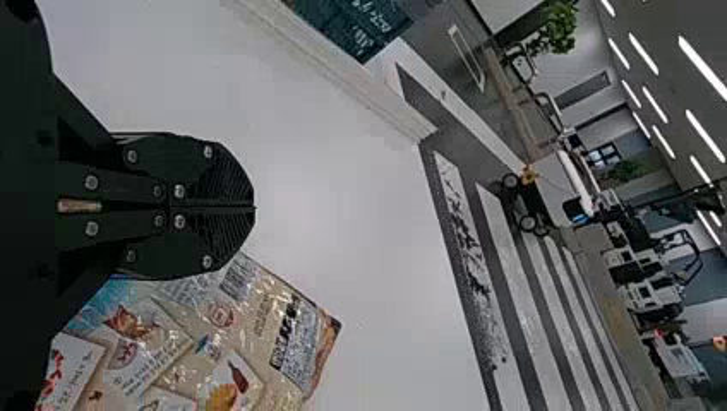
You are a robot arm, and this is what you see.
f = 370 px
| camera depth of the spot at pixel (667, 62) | 682.1 cm |
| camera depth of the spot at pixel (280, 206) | 35.5 cm |
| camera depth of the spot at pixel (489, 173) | 399.4 cm |
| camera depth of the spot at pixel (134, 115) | 28.0 cm |
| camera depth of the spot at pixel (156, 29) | 33.0 cm |
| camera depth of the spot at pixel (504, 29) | 1006.5 cm |
